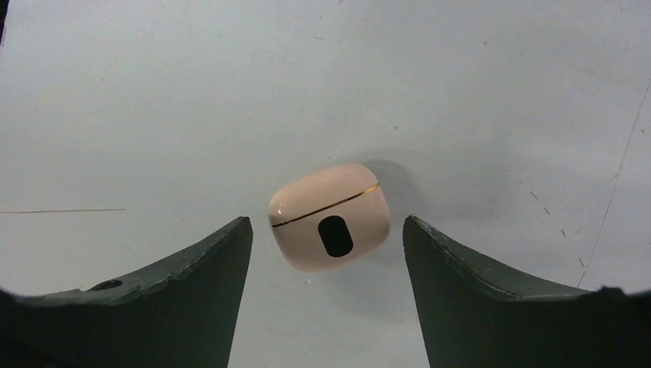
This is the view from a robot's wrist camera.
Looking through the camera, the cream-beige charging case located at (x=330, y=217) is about 141 millimetres away.
